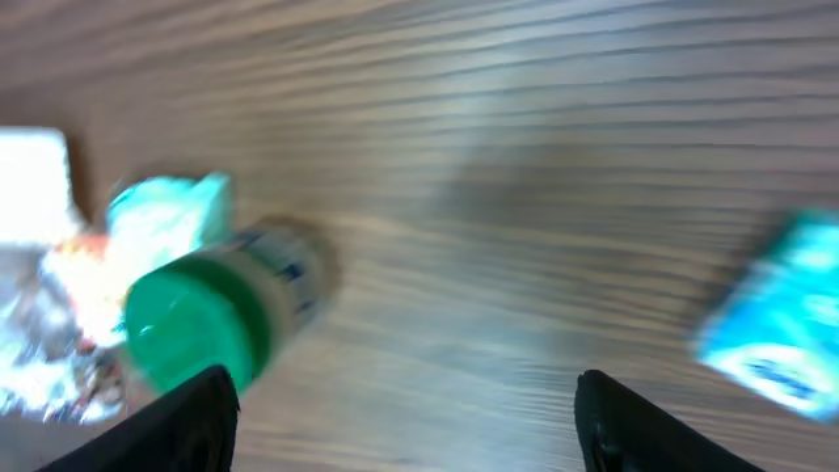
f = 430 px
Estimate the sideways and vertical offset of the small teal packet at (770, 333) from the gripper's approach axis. right by 0.13m, down by 0.03m
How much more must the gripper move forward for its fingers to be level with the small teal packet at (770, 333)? approx. 0.06m
